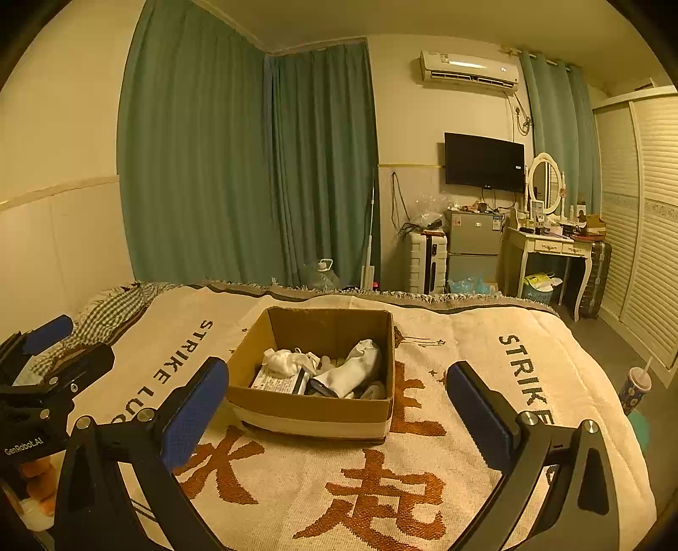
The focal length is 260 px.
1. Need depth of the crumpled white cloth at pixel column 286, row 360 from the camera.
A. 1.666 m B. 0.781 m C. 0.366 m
C.
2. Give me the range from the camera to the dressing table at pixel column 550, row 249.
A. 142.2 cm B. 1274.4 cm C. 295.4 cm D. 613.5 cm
A.
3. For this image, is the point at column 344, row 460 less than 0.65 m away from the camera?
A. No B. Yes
B.
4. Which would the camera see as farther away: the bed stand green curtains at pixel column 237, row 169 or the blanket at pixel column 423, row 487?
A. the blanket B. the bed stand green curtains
B.
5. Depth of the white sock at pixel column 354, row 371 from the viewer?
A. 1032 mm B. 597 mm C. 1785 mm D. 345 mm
D.
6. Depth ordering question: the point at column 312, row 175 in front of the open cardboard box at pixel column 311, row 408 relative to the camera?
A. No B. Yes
A.
